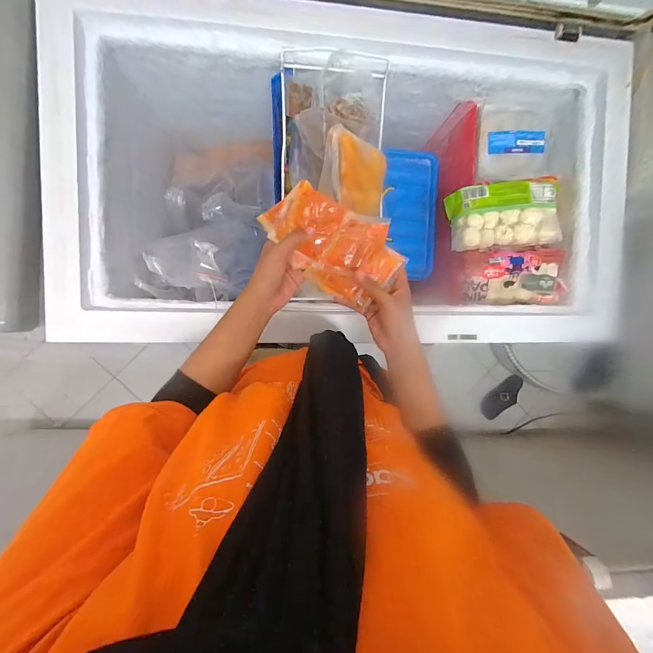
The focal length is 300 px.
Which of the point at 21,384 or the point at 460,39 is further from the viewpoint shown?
the point at 21,384

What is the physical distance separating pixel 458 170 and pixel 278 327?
60.0 cm

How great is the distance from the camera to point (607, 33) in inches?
22.35

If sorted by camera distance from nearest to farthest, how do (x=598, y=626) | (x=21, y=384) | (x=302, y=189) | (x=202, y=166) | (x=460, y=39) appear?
(x=598, y=626) → (x=302, y=189) → (x=460, y=39) → (x=202, y=166) → (x=21, y=384)

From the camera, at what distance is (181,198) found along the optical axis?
624 mm

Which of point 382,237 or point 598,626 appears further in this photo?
point 382,237

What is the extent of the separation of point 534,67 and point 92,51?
81.2 centimetres

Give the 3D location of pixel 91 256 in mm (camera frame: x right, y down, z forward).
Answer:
(-418, -124, 532)

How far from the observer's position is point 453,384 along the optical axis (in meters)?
1.555

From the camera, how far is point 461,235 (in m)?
0.649

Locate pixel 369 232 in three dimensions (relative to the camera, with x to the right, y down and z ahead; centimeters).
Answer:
(5.6, -12.3, 39.4)

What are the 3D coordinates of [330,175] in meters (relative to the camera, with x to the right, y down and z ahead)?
(0.007, -0.252, 0.500)

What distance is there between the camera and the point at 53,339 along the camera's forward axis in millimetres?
511

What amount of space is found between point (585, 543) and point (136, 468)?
6.606ft

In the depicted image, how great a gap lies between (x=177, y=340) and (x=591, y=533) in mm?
1949

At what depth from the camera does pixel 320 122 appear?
542 millimetres

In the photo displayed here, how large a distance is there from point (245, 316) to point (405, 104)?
66.0 cm

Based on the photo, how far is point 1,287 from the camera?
49.0cm

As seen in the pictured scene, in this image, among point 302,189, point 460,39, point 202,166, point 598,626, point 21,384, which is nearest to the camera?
point 598,626

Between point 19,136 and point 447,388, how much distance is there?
1698 millimetres

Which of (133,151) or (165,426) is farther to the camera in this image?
(133,151)

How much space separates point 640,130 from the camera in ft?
2.054

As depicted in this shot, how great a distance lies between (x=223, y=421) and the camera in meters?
0.269
